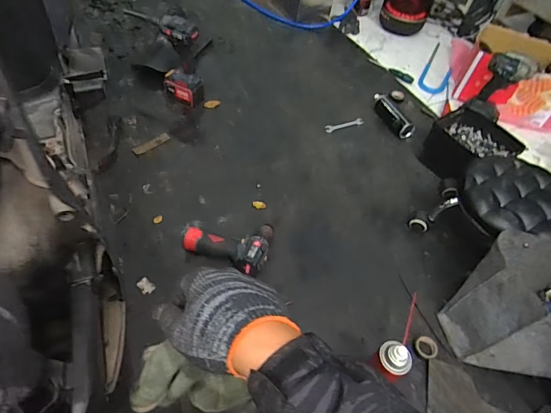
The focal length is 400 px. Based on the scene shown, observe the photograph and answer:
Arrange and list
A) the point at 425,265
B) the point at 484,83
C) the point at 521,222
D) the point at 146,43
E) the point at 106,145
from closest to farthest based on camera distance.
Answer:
1. the point at 521,222
2. the point at 425,265
3. the point at 106,145
4. the point at 484,83
5. the point at 146,43

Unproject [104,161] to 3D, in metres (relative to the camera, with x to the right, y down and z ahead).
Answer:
(-0.471, -0.122, 1.069)

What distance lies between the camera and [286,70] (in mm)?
1485

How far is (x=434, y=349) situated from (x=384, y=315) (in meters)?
0.126

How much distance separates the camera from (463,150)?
43.39 inches

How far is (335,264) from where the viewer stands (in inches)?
39.69

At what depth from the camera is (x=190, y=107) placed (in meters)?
1.234

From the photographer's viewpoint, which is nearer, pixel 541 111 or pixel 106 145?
pixel 106 145

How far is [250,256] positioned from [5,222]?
639 millimetres

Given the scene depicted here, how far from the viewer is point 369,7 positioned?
1.663 m

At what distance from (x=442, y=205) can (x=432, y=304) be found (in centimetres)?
25.1

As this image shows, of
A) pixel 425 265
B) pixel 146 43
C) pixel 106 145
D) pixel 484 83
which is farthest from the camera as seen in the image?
pixel 146 43

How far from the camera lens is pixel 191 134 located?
1.173 metres

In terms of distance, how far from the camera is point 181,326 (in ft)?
1.107

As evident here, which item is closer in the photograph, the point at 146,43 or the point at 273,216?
the point at 273,216

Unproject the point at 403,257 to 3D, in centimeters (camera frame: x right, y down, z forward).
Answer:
(32.7, 13.1, 103.6)

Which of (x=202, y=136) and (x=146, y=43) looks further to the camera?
(x=146, y=43)

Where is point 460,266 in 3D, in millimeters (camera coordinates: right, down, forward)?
(458, 150, 1009)

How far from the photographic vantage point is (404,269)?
1.017 m

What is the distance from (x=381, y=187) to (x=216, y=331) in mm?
884

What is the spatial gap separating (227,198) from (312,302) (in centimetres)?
36.7

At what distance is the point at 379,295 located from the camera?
981 mm

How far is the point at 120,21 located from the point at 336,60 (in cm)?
83.7
